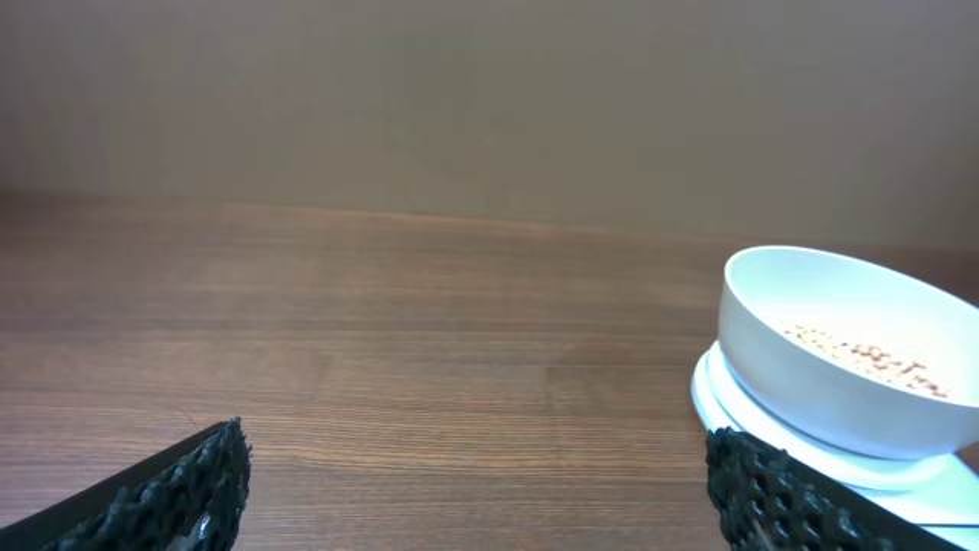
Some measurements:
Before approaching the scale near [926, 489], the arm must first move 25.1 cm right and 16.2 cm down.
The bowl near [820, 290] has a depth from the camera of 37.2 cm.
The bowl near [820, 290] lies to the gripper's right.
